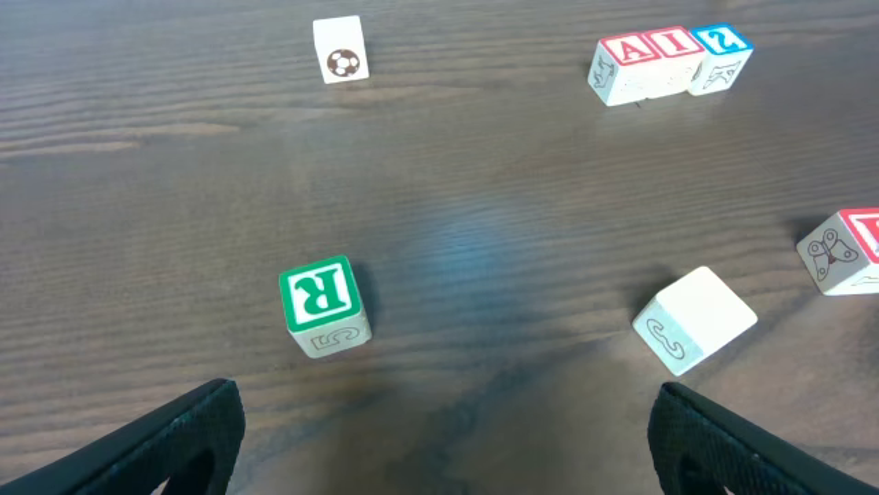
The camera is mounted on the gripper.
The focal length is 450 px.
Would a coin placed midway between the white block at pixel (339, 47) and the cube at pixel (838, 249) be on the right of the cube at pixel (838, 249) in the photo?
Options: no | yes
Answer:
no
If the B-faced block at pixel (626, 57) were shoved sideways into the cube at pixel (838, 249), which side of the B-faced block at pixel (626, 57) would take the hit, right or left, as the camera sees it?
Options: right | left
Answer:
right
If the image is given a quarter turn counterclockwise, would the white block at pixel (339, 47) end up above or below the B-faced block at pixel (626, 57)?
Options: below | above
Answer:
below
